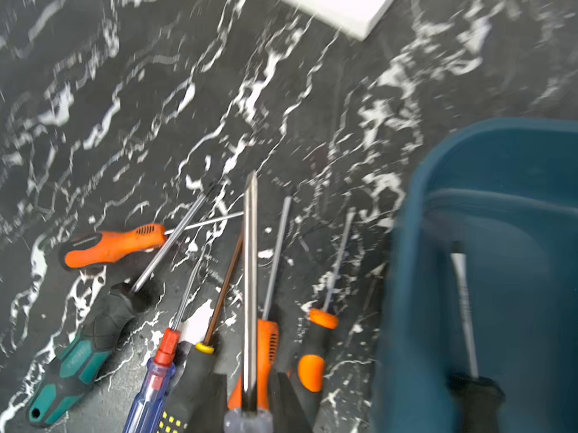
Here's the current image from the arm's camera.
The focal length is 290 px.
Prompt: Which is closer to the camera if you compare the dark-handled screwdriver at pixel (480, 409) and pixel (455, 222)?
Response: The dark-handled screwdriver at pixel (480, 409), I think.

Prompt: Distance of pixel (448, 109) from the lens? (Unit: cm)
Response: Pixel (448, 109) sits about 25.4 cm away.

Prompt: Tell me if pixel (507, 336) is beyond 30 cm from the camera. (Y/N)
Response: N

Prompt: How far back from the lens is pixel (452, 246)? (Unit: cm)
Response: 22.1 cm or so.

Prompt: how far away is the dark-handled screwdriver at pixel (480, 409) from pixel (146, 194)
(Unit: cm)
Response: Estimated: 27.5 cm.

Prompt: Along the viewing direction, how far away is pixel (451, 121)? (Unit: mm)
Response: 251 mm or so.

